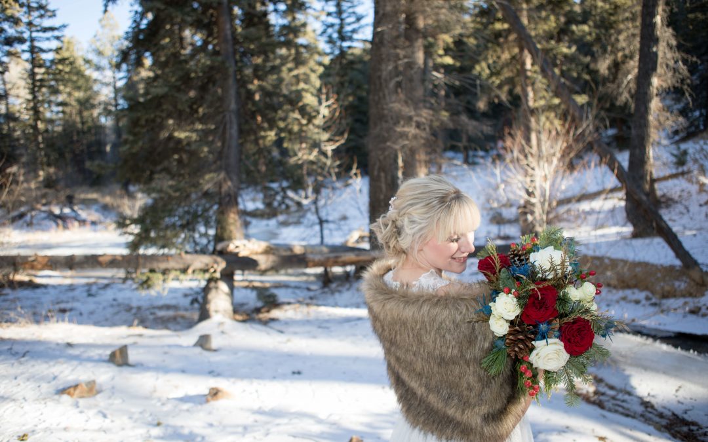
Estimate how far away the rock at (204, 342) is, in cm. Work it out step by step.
Endpoints: (193, 346), (212, 346)
True size ≈ 27.7 cm
Size in pixels = 212 - 193 = 19 px
Focal length ≈ 470 px
Depth = focal length × true size / size in pixels = 470 × 27.7 / 19 = 685.2 cm
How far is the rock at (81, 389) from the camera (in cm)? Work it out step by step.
Endpoints: (59, 393), (96, 385)
True size ≈ 39.2 cm
Size in pixels = √((96 - 59)² + (393 - 385)²) = 38 px
Depth = focal length × true size / size in pixels = 470 × 39.2 / 38 = 484.8 cm
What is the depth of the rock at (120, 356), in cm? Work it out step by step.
Endpoints: (122, 345), (122, 366)
True size ≈ 25.7 cm
Size in pixels = 366 - 345 = 21 px
Depth = focal length × true size / size in pixels = 470 × 25.7 / 21 = 575.2 cm
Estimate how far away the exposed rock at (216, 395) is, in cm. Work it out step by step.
Endpoints: (205, 399), (230, 394)
True size ≈ 27.2 cm
Size in pixels = √((230 - 205)² + (399 - 394)²) = 25 px
Depth = focal length × true size / size in pixels = 470 × 27.2 / 25 = 511.4 cm
